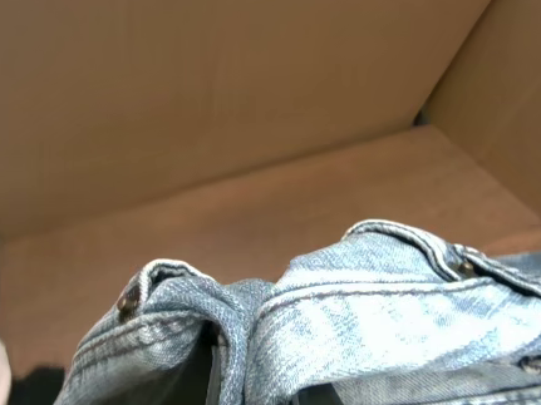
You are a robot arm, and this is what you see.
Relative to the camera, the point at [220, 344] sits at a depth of 8.6 centimeters.
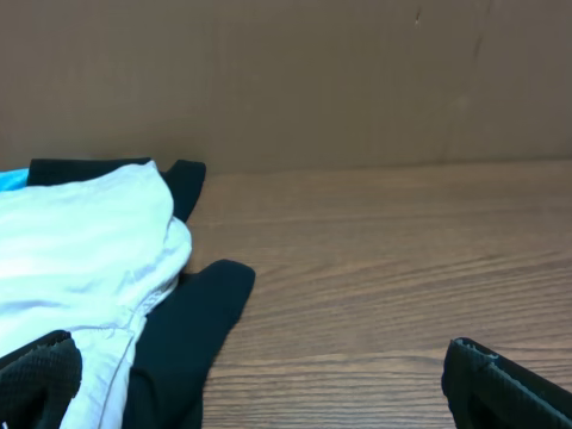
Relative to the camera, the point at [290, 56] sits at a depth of 53.1 centimeters.
